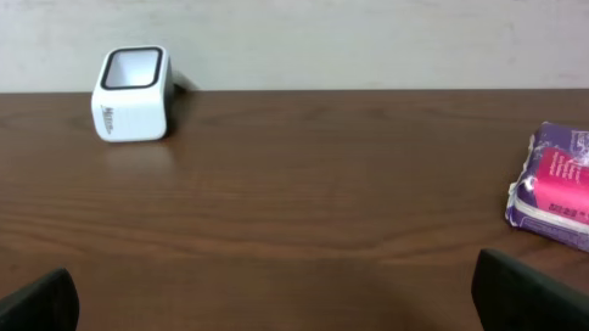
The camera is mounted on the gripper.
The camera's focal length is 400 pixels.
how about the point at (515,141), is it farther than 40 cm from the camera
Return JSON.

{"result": true}

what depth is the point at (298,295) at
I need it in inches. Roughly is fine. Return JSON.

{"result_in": 12}

